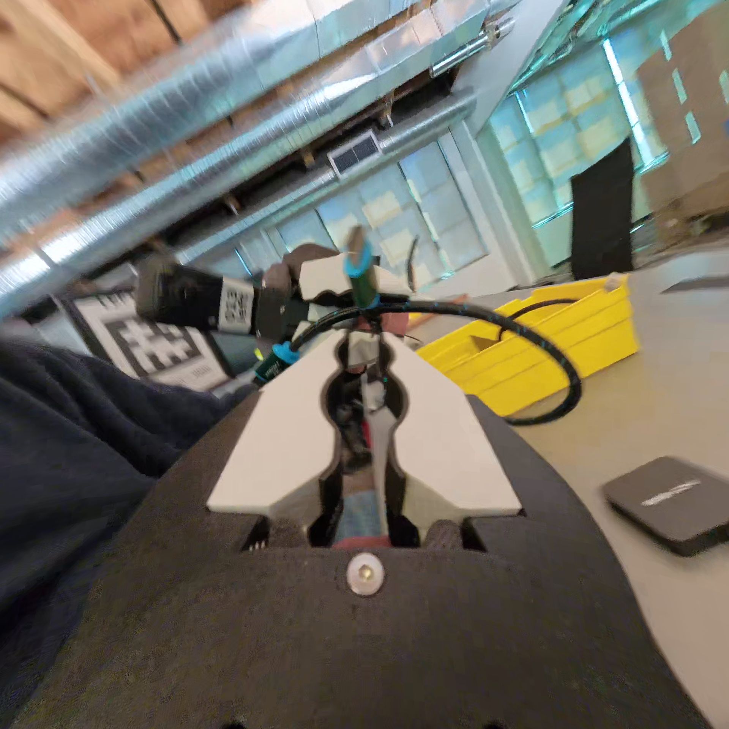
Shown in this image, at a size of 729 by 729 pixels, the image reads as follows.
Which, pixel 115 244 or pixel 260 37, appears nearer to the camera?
pixel 260 37

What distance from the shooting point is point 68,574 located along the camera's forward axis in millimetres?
192

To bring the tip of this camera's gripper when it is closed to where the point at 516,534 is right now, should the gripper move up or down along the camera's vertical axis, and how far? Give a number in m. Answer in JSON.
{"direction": "down", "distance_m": 0.048}

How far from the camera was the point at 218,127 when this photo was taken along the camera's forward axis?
3236 millimetres

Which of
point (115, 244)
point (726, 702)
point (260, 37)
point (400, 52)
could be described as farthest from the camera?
point (115, 244)

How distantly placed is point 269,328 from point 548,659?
230mm

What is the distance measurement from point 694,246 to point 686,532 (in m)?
3.967

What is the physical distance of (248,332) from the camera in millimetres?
257

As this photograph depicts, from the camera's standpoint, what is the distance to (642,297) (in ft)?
1.847

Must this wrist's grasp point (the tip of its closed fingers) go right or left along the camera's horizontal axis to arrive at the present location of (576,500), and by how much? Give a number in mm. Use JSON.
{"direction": "right", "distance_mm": 45}

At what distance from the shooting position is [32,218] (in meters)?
2.427

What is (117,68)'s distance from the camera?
93.34 inches

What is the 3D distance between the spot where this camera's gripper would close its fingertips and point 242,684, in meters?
0.127

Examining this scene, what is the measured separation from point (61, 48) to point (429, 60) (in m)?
2.944

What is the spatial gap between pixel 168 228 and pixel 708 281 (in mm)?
5235

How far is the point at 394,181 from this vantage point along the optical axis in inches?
193.00

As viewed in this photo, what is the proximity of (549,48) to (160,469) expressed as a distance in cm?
571.6

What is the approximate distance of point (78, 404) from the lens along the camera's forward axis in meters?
0.287

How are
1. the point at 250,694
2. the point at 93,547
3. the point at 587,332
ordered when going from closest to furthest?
the point at 250,694 < the point at 93,547 < the point at 587,332

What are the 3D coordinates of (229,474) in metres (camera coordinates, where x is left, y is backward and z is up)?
(0.031, -0.069, -0.025)

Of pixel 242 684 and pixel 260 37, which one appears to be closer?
pixel 242 684

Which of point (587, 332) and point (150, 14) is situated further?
point (150, 14)

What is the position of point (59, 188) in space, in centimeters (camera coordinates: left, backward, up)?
(231.9, -232.2, 133.3)

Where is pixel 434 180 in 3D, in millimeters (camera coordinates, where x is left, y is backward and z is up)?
(-1125, -4913, 2949)

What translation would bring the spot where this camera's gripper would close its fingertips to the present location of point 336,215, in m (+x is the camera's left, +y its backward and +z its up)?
(0.448, -4.815, 2.399)

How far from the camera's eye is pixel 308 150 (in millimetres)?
3969
